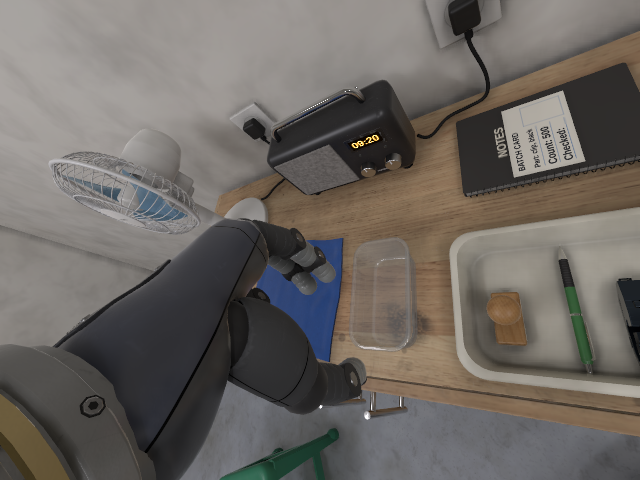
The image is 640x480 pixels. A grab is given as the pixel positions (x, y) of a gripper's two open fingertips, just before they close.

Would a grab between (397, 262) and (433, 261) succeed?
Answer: No

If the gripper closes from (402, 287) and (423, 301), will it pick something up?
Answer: Yes

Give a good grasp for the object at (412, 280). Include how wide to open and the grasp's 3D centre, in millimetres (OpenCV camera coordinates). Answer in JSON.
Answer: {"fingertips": [[403, 300], [424, 301]], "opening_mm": 29, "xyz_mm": [133, 87, 404]}

